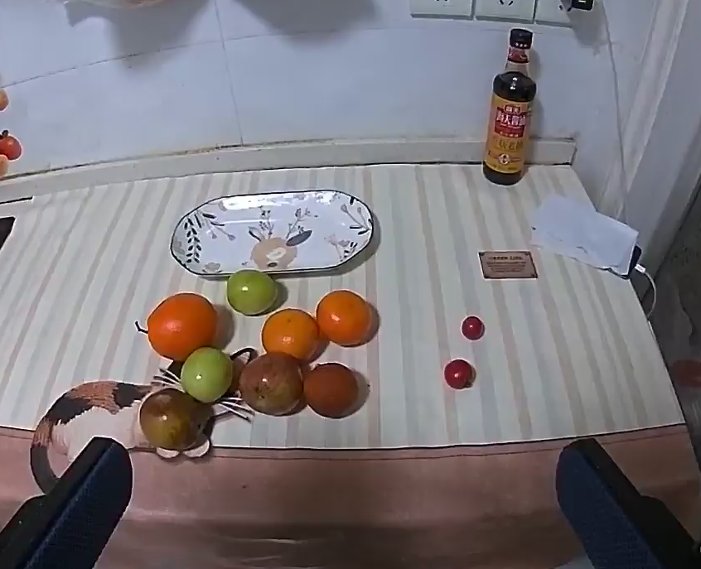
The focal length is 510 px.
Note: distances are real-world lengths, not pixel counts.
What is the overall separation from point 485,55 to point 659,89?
245 millimetres

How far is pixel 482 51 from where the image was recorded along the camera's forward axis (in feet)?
2.10

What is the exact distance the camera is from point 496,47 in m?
0.64

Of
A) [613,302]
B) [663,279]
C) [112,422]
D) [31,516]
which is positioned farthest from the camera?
[663,279]

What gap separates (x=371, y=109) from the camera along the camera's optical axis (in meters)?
0.73

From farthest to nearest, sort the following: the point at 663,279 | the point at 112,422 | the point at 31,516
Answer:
1. the point at 663,279
2. the point at 112,422
3. the point at 31,516

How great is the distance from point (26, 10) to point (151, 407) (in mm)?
598

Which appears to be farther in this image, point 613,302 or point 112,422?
point 613,302

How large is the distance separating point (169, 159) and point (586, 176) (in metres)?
0.68

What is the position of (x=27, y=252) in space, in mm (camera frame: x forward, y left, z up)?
(730, 535, 56)

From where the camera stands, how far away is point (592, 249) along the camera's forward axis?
0.64 metres

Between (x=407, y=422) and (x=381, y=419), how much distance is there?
0.090 ft

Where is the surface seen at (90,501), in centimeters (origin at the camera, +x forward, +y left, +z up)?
(9.1, 5.5, -4.6)

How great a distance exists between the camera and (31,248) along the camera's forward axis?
0.73 m

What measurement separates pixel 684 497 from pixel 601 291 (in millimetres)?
285

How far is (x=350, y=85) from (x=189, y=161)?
0.958 ft

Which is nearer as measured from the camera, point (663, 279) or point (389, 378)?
point (389, 378)

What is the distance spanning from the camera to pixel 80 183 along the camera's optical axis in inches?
32.19

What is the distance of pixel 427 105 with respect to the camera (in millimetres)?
722

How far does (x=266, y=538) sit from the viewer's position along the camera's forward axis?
454 mm

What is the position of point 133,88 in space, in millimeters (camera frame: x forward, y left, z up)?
(692, 328, 301)

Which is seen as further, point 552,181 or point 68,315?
point 552,181

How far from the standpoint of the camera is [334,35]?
24.97 inches
